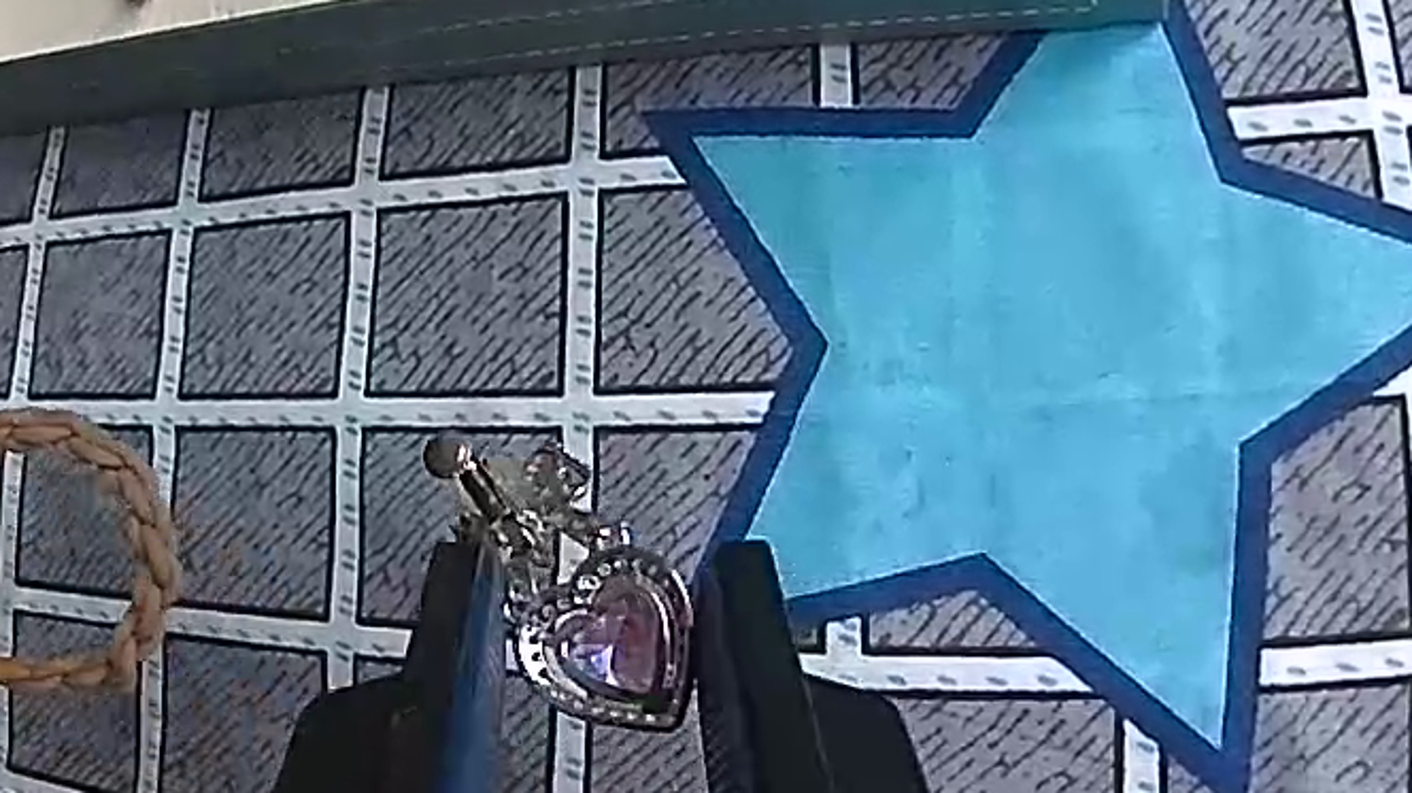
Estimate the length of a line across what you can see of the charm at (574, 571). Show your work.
True size: about 3.0 cm
Edge pixels: (527, 462), (643, 729)
Size in the image = sqrt((643 - 527)^2 + (729 - 462)^2) = 291 px
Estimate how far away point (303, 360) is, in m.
0.233
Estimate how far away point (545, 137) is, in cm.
22.4
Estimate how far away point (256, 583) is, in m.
0.225
